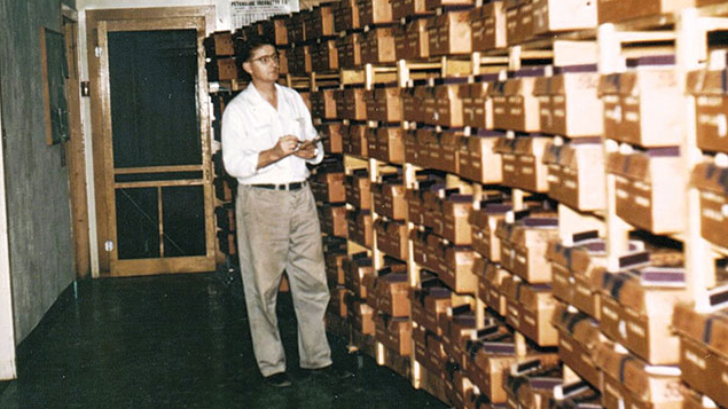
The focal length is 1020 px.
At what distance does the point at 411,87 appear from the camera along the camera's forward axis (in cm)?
455

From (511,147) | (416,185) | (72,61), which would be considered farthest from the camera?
(72,61)

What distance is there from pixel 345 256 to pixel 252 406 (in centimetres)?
121

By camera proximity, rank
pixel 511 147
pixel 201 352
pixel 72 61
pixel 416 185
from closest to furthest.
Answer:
pixel 511 147
pixel 416 185
pixel 201 352
pixel 72 61

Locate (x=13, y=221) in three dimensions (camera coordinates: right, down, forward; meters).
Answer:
(-1.95, 0.10, 5.71)

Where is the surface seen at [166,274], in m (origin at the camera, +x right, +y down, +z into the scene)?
(-1.67, 0.59, 8.67)

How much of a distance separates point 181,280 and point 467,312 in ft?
14.8

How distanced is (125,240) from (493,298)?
562 cm

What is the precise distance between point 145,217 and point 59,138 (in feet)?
5.41

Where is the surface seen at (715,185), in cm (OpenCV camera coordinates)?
(73, -4, 210)

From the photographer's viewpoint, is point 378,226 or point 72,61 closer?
point 378,226

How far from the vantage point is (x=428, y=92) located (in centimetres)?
425

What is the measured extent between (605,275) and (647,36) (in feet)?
2.12

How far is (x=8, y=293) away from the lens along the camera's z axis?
5313 mm

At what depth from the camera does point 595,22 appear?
288 cm

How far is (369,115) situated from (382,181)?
334 millimetres

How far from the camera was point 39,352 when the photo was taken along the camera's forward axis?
19.6ft

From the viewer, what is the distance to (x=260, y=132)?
500cm

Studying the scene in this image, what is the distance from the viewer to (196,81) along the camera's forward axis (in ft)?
28.5

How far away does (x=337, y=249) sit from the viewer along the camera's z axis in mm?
5851

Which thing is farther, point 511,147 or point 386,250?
point 386,250

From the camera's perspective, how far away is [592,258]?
278 cm

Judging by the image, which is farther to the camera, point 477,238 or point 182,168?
point 182,168
